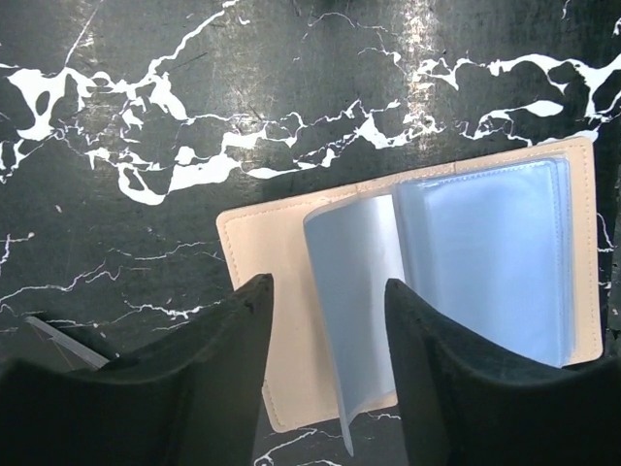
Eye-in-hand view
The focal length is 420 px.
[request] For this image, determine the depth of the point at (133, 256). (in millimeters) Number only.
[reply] 188
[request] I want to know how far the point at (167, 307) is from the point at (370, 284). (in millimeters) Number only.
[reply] 92
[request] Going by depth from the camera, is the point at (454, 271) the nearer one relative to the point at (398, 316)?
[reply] no
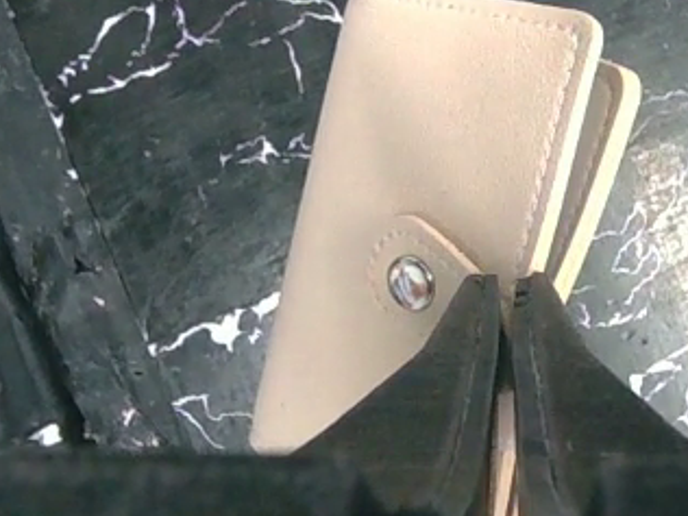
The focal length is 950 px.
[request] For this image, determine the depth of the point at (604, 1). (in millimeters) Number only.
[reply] 270
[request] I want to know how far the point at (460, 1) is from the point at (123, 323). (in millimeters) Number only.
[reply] 174
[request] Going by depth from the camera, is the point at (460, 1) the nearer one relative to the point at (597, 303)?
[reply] yes
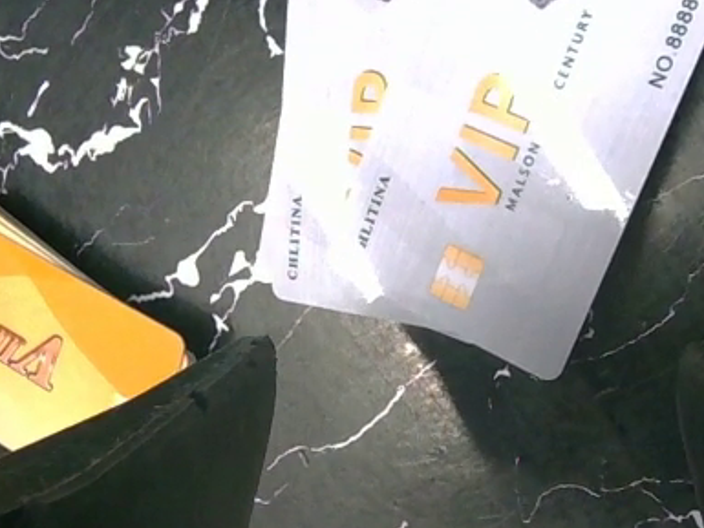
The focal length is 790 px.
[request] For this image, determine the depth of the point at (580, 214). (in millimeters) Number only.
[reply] 140
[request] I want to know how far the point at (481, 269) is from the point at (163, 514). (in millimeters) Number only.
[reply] 74
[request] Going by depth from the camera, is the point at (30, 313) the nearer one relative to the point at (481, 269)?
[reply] no
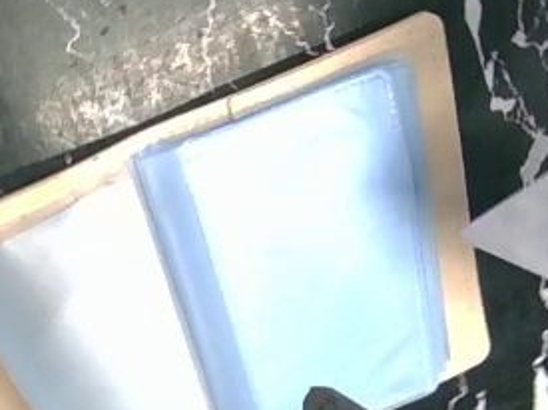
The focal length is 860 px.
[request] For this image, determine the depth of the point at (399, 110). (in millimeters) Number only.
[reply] 220
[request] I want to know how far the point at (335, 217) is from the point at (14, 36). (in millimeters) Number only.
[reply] 88
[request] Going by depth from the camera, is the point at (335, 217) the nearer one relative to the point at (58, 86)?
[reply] no
